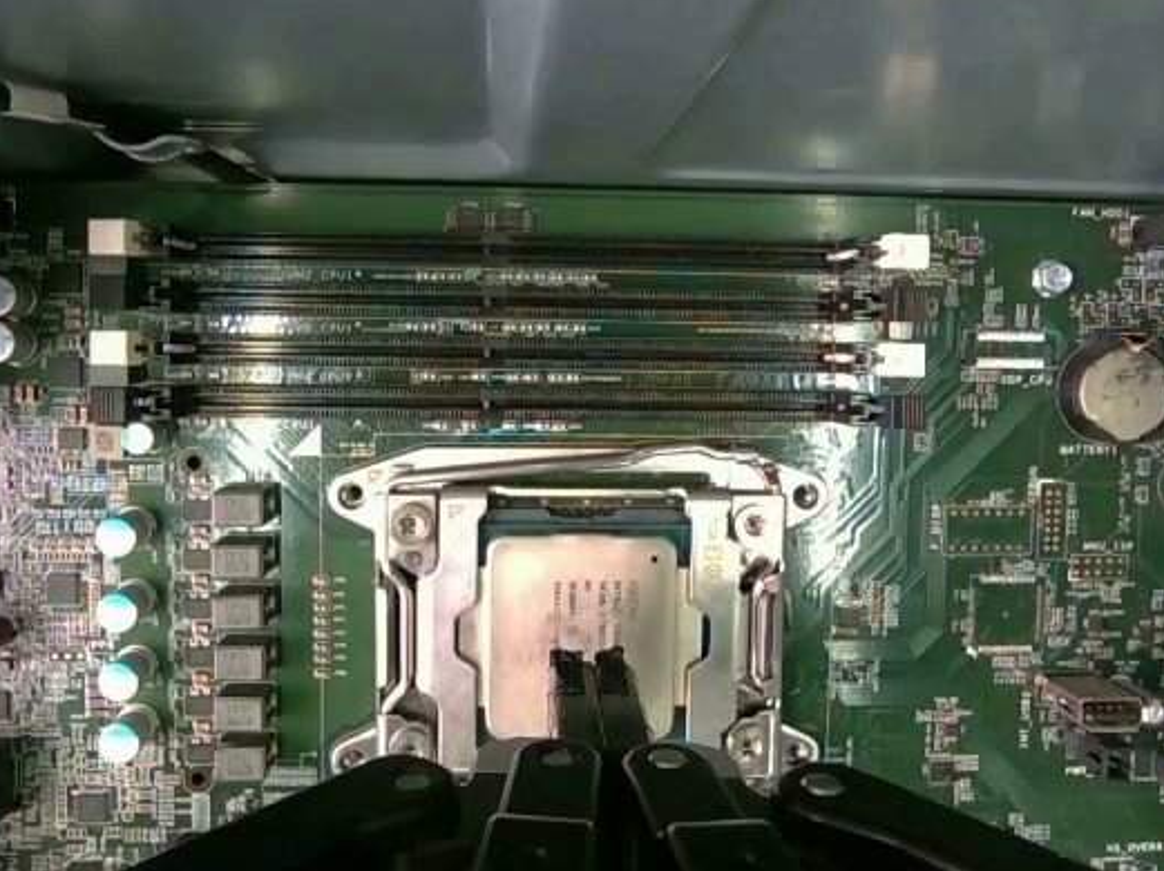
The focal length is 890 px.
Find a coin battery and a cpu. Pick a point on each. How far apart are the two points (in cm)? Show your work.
Coin battery: pixel (1111, 380), depth ≈ 18.5 cm
Cpu: pixel (597, 588), depth ≈ 17.9 cm
Offset in the image plane ≈ 11.7 cm
Depth offset = 18.5 − 17.9 = 0.6 cm
Total distance = √(offset in the image plane² + depth offset²) = √(11.7² + 0.6²) = 11.7 cm
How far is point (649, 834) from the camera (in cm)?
9.6
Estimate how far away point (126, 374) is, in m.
0.164
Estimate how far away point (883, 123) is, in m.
0.139
